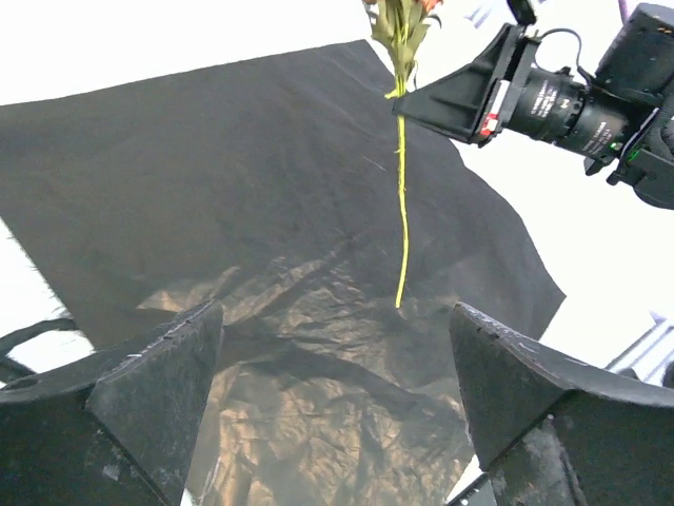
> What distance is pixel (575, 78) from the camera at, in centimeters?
36.0
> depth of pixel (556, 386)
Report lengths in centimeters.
7.6
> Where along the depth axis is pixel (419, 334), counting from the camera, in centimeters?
46.4
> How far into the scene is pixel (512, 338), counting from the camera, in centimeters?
10.5
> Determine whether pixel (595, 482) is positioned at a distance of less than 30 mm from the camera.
no
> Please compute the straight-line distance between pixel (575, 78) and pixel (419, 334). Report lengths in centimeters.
29.2
